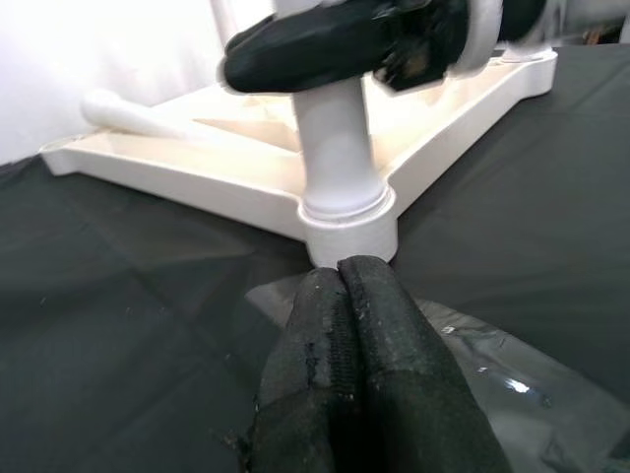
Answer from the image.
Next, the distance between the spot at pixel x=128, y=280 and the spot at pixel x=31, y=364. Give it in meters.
About 0.071 m
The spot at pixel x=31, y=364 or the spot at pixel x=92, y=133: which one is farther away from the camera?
The spot at pixel x=92, y=133
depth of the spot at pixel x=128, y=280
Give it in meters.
About 0.263 m
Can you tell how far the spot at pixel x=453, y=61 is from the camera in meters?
About 0.167 m
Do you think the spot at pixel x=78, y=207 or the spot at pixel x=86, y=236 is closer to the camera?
The spot at pixel x=86, y=236
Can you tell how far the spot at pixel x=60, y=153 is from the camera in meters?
About 0.485 m
